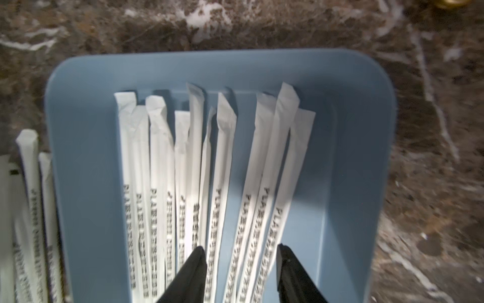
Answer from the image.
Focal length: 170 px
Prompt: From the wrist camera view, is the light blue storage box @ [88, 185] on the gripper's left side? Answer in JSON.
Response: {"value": true}

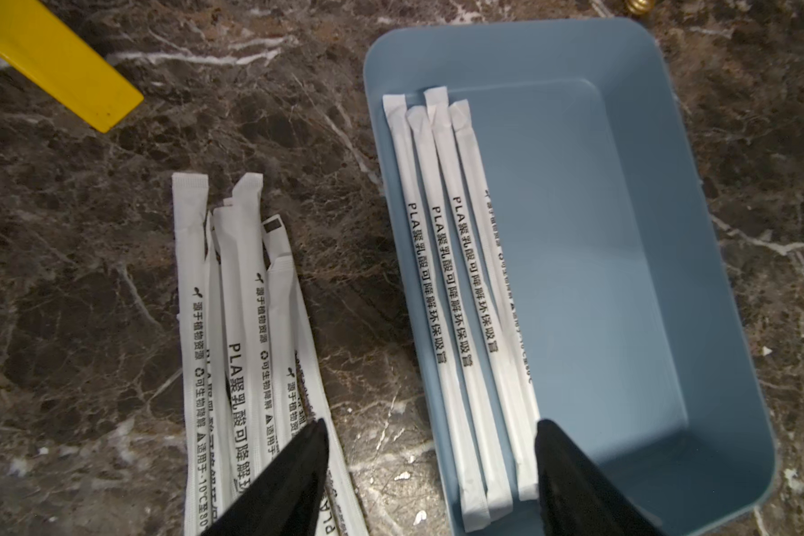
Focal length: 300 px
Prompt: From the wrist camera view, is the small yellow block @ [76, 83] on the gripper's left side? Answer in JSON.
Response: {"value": true}

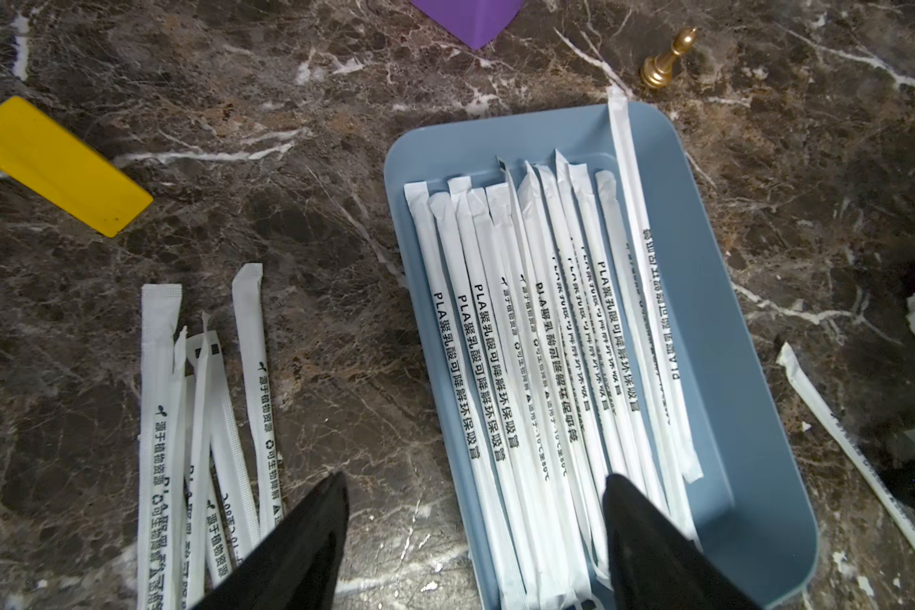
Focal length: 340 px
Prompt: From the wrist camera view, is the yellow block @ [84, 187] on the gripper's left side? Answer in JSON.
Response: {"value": true}

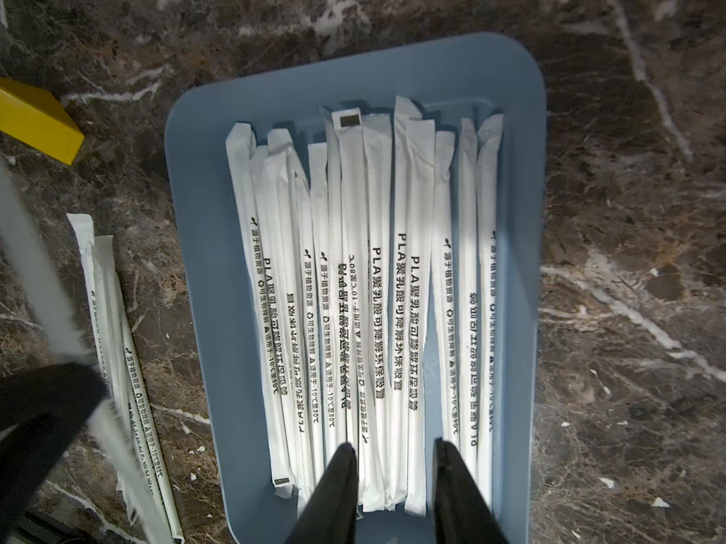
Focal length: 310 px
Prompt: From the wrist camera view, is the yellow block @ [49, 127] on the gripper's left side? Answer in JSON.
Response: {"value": true}

